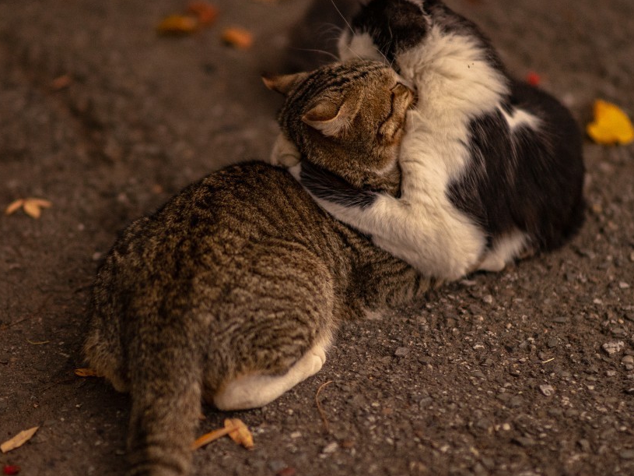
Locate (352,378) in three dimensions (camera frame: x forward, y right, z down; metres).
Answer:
(3.11, 0.15, 0.57)

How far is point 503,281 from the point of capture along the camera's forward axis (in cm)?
360

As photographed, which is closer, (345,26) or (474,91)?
(474,91)

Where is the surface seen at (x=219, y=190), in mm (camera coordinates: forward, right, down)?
(3084, -390, -190)

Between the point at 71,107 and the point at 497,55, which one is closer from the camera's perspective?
the point at 497,55

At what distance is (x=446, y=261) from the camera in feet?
10.8

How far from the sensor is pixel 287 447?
112 inches

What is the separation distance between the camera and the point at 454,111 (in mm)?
3235

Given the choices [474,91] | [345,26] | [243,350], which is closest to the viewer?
[243,350]

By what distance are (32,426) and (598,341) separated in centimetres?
235

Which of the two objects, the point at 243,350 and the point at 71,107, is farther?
the point at 71,107

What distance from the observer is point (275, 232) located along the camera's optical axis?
3072 millimetres

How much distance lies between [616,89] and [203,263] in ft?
10.5

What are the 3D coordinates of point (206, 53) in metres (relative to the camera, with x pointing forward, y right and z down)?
(5.01, -0.72, -1.20)

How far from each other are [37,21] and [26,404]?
10.1ft

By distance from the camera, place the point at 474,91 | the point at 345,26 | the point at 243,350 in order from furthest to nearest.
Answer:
the point at 345,26
the point at 474,91
the point at 243,350

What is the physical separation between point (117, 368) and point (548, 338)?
5.94ft

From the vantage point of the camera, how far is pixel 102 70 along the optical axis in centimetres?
482

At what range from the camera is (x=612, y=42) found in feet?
16.9

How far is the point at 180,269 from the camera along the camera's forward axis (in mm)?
2744

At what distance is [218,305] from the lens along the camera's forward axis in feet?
8.94

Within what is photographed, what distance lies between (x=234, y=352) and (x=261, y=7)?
3.28m

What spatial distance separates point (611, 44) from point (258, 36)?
7.64ft
